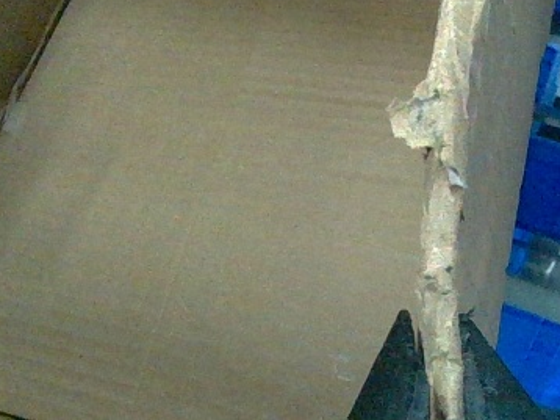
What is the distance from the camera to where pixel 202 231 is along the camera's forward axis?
0.32 meters

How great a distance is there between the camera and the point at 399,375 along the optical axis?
0.08m

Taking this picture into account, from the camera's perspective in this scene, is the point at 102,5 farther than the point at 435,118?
Yes

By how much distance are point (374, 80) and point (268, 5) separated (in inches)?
3.43

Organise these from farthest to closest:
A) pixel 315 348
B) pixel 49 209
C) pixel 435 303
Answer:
pixel 49 209 > pixel 315 348 > pixel 435 303

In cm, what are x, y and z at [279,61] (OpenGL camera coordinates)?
(0.0, 8.2, -34.9)

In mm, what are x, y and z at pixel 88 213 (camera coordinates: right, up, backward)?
(-98, -2, -346)

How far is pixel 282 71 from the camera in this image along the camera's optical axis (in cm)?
34.6

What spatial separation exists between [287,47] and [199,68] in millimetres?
52

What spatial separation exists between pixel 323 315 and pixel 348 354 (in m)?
0.02

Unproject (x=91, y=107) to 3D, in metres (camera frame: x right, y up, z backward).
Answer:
(-0.106, 0.059, -0.376)

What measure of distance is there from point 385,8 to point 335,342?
185mm

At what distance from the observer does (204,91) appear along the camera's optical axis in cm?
35.7

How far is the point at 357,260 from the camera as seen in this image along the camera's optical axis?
289 mm

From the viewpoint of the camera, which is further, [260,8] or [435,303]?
[260,8]

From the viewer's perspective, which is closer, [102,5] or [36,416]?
[36,416]

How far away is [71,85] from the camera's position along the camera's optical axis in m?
0.39

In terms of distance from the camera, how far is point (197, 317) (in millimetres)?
303

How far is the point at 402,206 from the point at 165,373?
0.434 ft

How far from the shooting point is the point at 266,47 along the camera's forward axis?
35.6 centimetres

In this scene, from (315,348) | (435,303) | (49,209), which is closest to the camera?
(435,303)

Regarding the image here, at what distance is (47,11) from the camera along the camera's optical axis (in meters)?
0.41

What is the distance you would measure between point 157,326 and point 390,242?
0.12m
